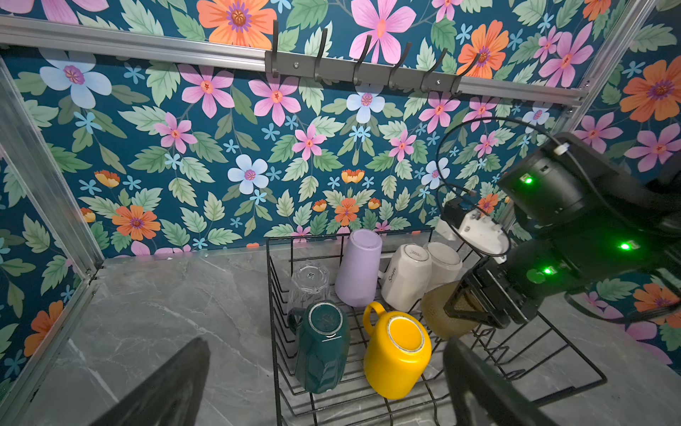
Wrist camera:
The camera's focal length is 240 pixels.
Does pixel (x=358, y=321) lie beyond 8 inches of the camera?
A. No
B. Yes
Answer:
B.
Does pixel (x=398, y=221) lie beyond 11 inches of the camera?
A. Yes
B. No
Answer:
A.
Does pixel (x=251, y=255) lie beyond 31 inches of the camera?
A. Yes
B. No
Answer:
B.
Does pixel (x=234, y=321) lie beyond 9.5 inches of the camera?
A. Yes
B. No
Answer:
A.
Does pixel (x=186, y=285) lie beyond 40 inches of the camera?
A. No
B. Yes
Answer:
A.
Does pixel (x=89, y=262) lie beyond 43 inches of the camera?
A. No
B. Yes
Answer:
A.
